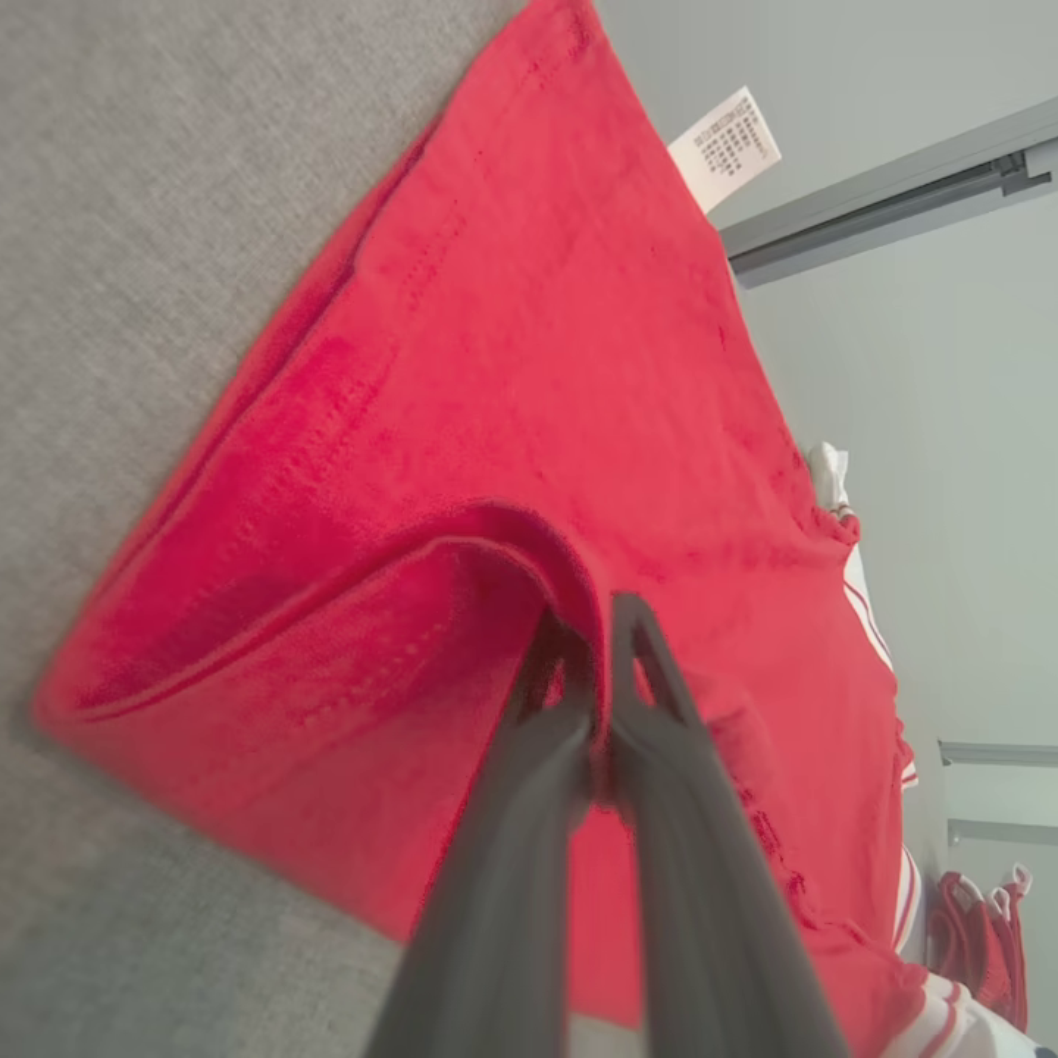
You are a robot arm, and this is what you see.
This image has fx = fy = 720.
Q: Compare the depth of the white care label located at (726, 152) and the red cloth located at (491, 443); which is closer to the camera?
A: The red cloth is closer to the camera.
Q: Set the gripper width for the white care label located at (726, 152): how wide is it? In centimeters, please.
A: Close to 3.1 centimeters.
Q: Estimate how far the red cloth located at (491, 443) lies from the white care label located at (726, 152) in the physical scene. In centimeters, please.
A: 14.2 centimeters or so.
